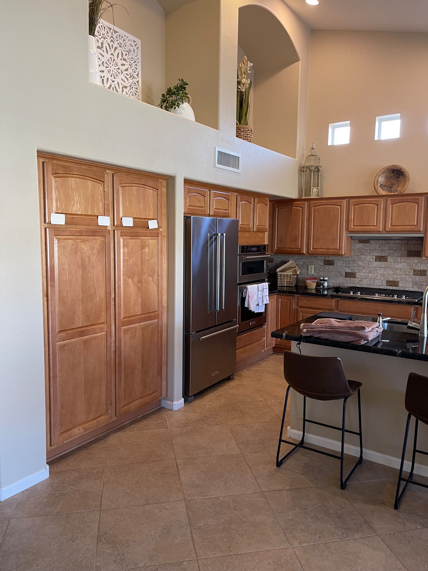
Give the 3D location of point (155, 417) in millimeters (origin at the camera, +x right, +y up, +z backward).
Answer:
(-524, -1177, -3621)

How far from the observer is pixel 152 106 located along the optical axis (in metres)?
3.24

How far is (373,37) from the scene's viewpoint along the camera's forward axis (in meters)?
5.19

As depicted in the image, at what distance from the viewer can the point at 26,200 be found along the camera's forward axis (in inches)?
95.6

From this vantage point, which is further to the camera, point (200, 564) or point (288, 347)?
point (288, 347)

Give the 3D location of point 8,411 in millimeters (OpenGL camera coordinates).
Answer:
(-1239, -760, -2459)

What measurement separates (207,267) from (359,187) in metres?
2.79

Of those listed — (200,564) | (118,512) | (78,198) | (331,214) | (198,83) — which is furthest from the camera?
(331,214)

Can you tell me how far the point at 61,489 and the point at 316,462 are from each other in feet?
5.76

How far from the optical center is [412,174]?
5.10m

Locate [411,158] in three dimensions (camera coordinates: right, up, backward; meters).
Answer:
(2.48, 1.59, -5.10)

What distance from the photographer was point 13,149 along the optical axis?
7.68ft

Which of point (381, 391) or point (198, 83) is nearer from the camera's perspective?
point (381, 391)

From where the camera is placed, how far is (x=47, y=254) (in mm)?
2678

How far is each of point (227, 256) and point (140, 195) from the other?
120 centimetres

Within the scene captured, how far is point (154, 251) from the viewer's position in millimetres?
3527

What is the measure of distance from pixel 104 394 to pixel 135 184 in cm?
170

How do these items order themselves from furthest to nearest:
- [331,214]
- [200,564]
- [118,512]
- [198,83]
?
[331,214] > [198,83] > [118,512] > [200,564]

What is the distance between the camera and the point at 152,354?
3.62m

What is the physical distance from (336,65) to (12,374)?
17.8ft

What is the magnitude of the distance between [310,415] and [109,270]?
75.8 inches

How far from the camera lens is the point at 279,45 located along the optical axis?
5.19 meters

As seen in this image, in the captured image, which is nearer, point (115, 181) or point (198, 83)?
point (115, 181)
